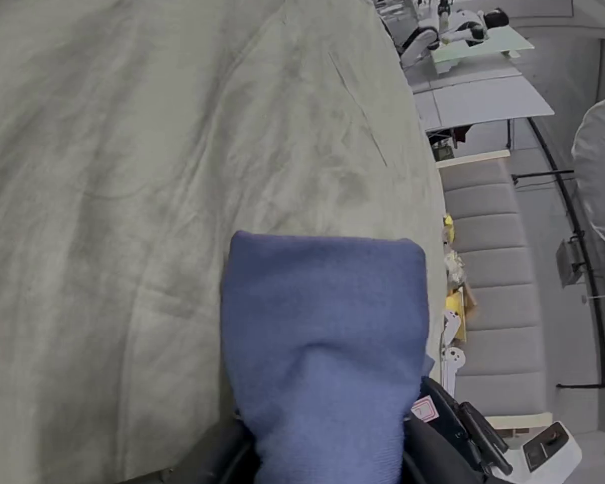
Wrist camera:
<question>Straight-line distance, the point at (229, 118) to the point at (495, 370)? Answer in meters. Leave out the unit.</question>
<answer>1.039</answer>
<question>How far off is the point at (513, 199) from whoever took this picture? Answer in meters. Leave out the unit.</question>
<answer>0.990</answer>
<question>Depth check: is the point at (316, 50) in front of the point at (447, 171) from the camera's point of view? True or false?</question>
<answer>true</answer>
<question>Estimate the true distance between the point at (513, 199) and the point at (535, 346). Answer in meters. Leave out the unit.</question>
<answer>0.615</answer>
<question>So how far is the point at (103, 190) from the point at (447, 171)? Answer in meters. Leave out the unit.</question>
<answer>1.418</answer>
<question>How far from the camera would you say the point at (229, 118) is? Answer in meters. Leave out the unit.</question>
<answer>0.134</answer>
